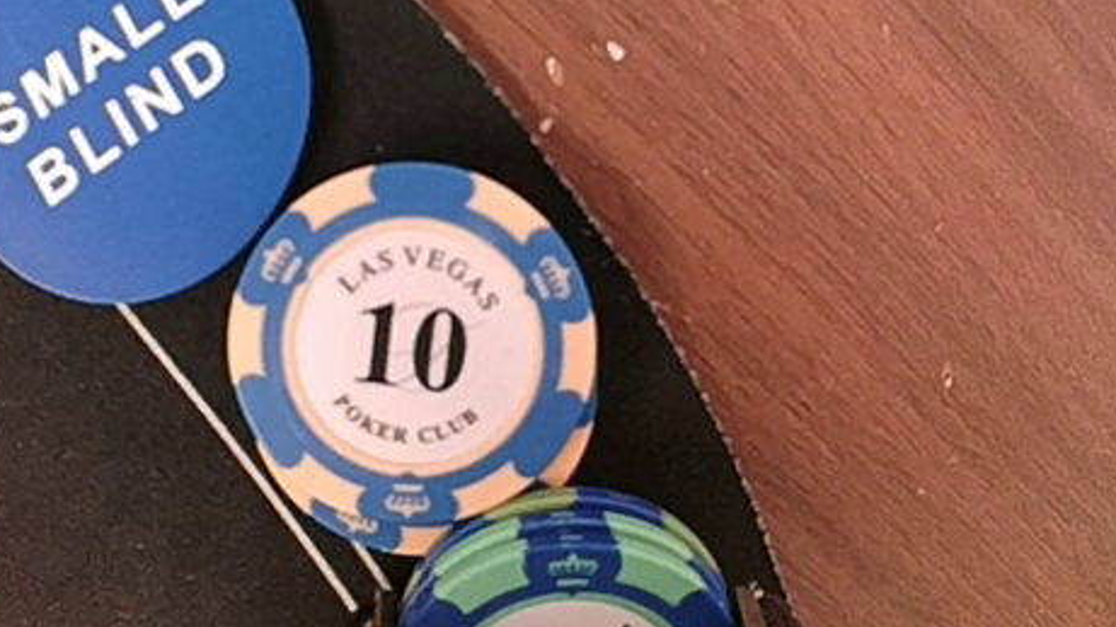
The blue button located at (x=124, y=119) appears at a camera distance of 8.6 centimetres.
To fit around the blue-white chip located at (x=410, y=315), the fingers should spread 4.0 centimetres.
